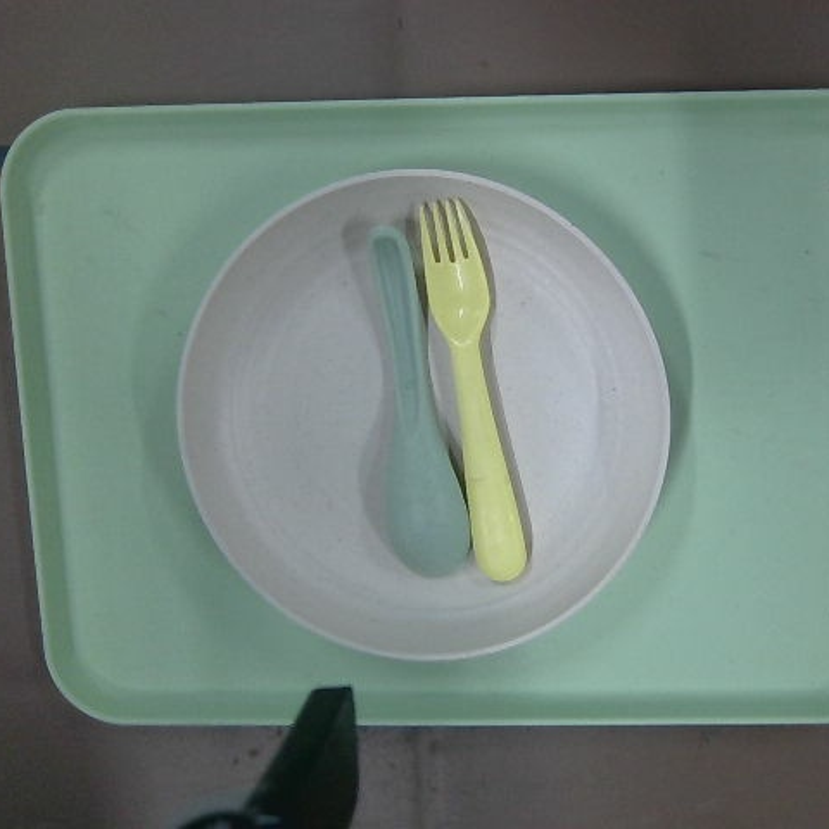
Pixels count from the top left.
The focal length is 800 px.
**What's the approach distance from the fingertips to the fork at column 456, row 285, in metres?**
0.182 metres.

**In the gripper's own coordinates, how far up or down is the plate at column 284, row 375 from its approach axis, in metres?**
0.054 metres up.

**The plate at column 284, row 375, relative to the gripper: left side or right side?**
Left.

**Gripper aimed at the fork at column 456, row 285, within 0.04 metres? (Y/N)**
N.

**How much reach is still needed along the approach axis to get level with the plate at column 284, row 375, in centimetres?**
18.9 centimetres.

